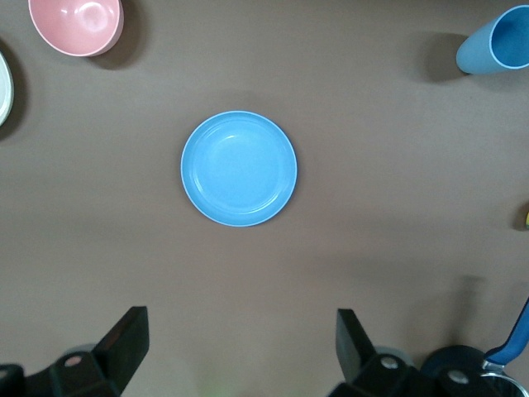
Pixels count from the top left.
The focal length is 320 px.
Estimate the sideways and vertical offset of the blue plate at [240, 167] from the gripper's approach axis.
0.032 meters left and 0.070 meters up
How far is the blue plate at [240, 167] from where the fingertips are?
0.416 meters
